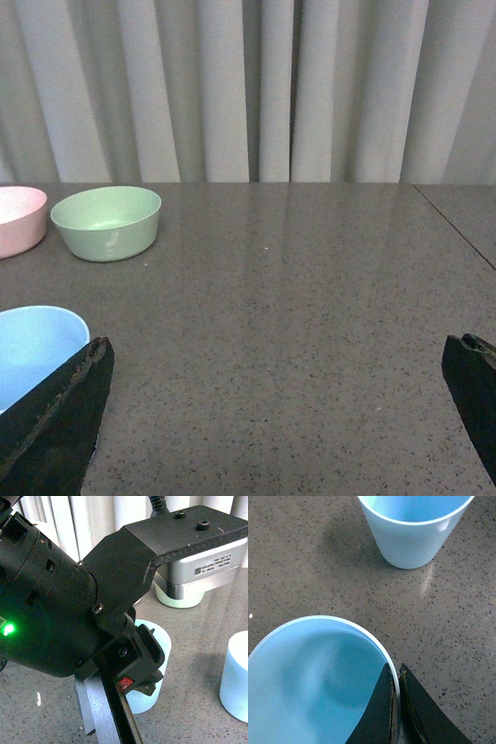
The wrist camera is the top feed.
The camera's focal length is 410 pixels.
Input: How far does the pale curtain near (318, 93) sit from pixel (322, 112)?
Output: Around 29 millimeters, point to point.
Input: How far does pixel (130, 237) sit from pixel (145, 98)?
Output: Around 263 millimeters, point to point.
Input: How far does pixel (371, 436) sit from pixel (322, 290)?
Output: Around 161 millimeters, point to point.
